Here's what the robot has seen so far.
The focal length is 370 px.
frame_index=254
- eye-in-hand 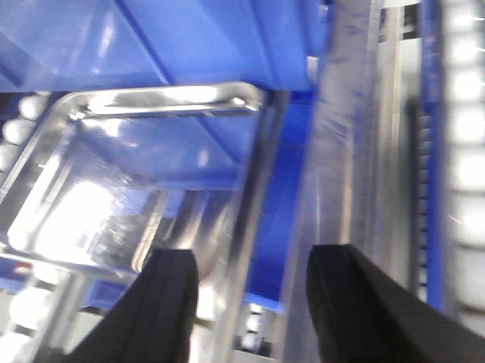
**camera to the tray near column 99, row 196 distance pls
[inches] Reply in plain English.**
In camera coordinates, the tray near column 99, row 196 has a depth of 14.4in.

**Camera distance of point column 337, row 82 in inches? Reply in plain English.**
Point column 337, row 82 appears at a camera distance of 11.5in.

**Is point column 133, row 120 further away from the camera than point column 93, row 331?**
yes

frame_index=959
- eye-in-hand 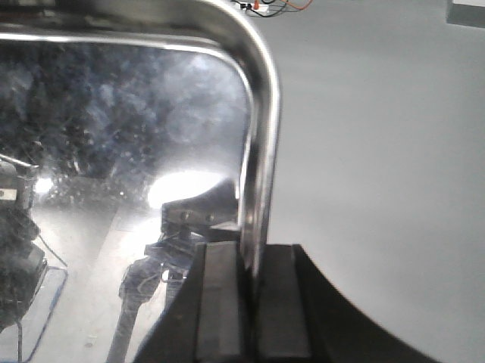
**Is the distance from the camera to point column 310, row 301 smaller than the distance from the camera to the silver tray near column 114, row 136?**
yes

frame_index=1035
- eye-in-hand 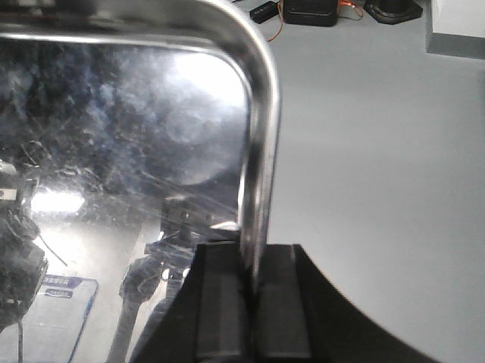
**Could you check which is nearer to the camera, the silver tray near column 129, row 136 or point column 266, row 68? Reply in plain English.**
Of the two, the silver tray near column 129, row 136 and point column 266, row 68, the one nearest the camera is point column 266, row 68.

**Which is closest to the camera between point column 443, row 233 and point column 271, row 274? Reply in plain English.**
Of the two, point column 443, row 233 and point column 271, row 274, the one nearest the camera is point column 271, row 274.

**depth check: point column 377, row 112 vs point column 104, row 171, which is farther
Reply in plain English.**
Checking point column 377, row 112 against point column 104, row 171, the farther from the camera turns out to be point column 377, row 112.

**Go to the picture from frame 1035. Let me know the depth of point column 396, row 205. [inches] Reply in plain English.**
The z-distance from the camera to point column 396, row 205 is 50.2in.

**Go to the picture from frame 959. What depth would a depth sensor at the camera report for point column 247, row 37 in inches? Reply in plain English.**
The z-distance from the camera to point column 247, row 37 is 5.9in.

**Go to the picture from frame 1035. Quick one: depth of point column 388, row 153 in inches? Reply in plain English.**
From where the picture was taken, point column 388, row 153 is about 56.7in away.

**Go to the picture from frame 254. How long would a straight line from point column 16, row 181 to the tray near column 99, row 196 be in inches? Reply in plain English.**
The 3D distance between point column 16, row 181 and the tray near column 99, row 196 comes to 3.5in.

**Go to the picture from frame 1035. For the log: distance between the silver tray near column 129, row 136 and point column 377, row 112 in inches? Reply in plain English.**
distance from the silver tray near column 129, row 136 to point column 377, row 112 is roughly 61.4in

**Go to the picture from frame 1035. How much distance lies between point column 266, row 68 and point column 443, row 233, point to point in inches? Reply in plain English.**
Taking depth into account, point column 266, row 68 and point column 443, row 233 are 52.9in apart.

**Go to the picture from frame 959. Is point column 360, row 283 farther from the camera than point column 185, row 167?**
yes

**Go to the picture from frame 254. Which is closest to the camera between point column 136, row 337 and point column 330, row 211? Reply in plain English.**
Comparing how far point column 136, row 337 and point column 330, row 211 are from the camera, the nearer is point column 136, row 337.

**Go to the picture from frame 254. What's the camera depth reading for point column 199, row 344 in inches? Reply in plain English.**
The distance from the camera to point column 199, row 344 is 9.6in.

